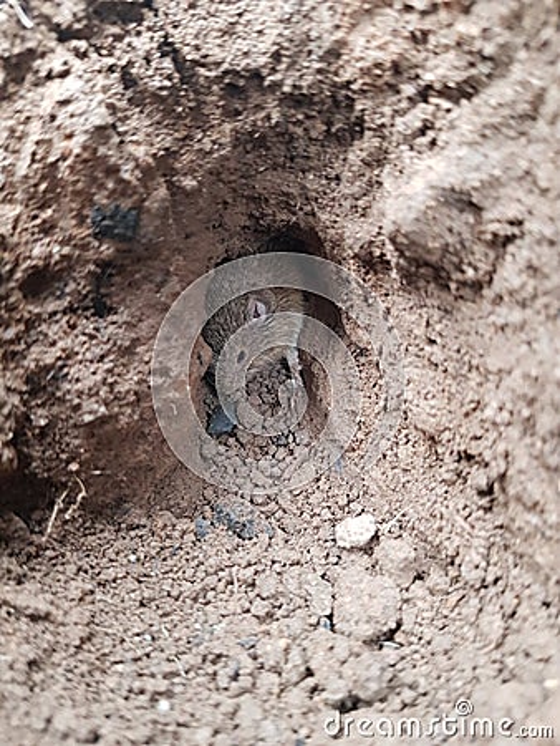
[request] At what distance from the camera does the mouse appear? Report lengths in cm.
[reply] approximately 38 cm
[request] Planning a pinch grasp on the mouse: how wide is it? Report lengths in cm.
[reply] approximately 3 cm
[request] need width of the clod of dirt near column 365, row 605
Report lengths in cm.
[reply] approximately 2 cm
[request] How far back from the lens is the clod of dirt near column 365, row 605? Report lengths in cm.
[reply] approximately 32 cm
